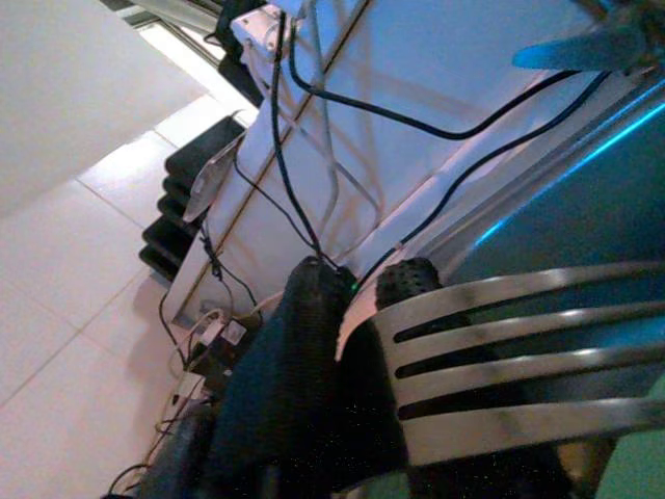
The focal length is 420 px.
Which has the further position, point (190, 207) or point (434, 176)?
point (190, 207)

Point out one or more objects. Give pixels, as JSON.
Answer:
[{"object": "metal fork", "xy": [508, 364]}]

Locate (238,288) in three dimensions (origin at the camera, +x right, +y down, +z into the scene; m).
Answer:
(-0.172, 0.071, 0.761)

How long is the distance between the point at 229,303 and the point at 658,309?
783 mm

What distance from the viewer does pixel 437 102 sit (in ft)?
1.306

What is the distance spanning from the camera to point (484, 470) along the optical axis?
0.211 feet

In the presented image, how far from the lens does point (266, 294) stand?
0.740 m

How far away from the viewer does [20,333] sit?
0.801 meters

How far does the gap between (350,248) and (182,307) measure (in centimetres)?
48.8

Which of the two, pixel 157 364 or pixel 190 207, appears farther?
pixel 157 364

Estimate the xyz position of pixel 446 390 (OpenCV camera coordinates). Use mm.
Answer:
(18, 22, 65)

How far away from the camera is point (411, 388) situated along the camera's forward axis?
66mm

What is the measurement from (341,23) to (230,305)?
22.81 inches

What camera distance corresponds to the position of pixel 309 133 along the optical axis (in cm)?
47.1

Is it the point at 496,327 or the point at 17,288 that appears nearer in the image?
the point at 496,327

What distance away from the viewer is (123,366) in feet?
2.799

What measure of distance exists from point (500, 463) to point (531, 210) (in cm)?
30.5

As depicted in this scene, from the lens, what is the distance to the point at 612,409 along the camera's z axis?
72mm
